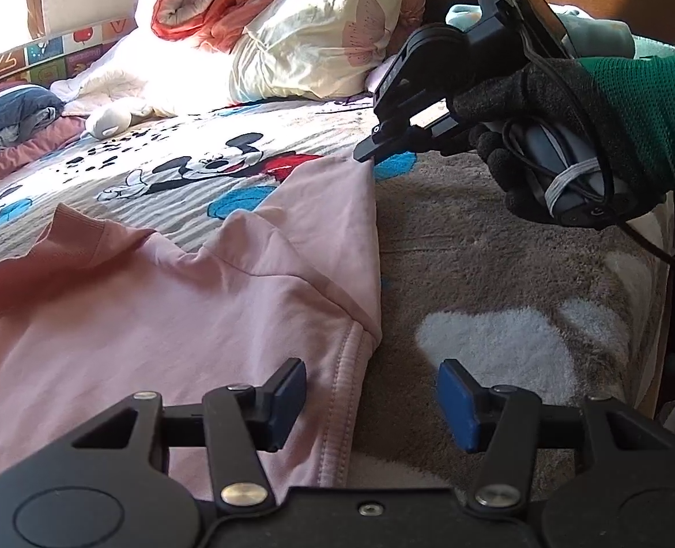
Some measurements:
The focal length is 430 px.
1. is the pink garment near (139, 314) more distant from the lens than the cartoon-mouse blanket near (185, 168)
No.
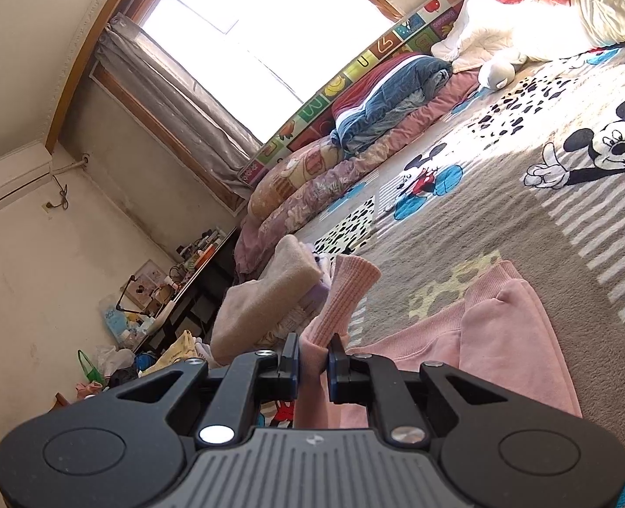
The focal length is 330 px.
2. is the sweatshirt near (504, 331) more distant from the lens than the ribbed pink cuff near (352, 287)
Yes.
